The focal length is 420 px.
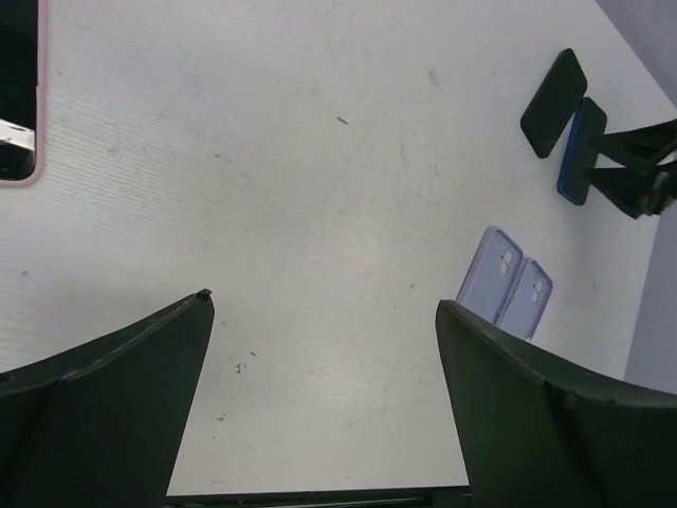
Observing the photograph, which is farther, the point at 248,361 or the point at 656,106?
the point at 656,106

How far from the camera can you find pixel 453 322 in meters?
0.128

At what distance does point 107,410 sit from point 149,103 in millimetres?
268

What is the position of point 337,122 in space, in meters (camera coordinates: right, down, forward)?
(0.002, -0.125, 0.380)

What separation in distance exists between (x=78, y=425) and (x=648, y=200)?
575 millimetres

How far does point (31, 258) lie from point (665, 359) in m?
0.945

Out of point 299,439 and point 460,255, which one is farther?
point 460,255

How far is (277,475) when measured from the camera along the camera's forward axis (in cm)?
38.0

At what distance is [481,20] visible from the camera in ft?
1.542

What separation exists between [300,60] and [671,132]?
0.402 m

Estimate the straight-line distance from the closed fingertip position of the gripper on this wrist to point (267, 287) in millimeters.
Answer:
214

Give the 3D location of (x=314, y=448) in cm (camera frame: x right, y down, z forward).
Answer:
(-2.1, 18.2, 39.9)

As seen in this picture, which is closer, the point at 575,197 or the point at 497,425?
the point at 497,425

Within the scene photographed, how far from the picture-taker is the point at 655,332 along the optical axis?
0.764 meters

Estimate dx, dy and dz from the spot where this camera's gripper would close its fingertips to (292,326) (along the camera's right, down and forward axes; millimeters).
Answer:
(-34, 44, 224)

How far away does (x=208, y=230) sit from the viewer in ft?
1.069

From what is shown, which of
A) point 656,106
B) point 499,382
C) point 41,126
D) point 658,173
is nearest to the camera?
point 499,382

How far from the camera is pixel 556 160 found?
0.574m

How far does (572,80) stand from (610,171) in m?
0.143

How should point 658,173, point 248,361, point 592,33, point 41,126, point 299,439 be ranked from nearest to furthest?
point 41,126 → point 248,361 → point 299,439 → point 658,173 → point 592,33

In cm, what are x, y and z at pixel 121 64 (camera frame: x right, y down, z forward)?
(-14.8, -13.4, 28.3)

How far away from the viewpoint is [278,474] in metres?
0.380

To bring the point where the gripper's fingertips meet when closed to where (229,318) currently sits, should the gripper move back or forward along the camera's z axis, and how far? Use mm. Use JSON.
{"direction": "forward", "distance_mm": 192}

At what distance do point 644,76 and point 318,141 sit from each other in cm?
65.8

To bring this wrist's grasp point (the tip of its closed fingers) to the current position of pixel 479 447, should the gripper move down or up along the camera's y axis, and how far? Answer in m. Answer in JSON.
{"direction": "down", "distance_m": 0.030}

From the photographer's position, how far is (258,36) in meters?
0.333

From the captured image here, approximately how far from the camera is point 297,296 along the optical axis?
37.4 centimetres
